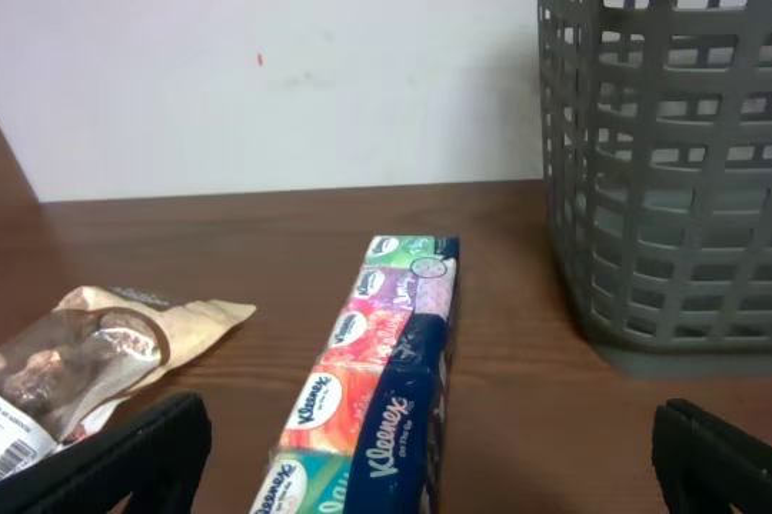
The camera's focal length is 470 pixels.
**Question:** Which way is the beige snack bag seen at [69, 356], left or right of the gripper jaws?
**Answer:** Left

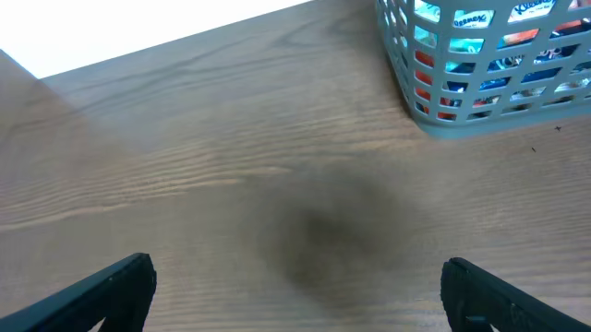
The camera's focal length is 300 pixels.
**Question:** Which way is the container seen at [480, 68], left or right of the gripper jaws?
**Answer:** Right

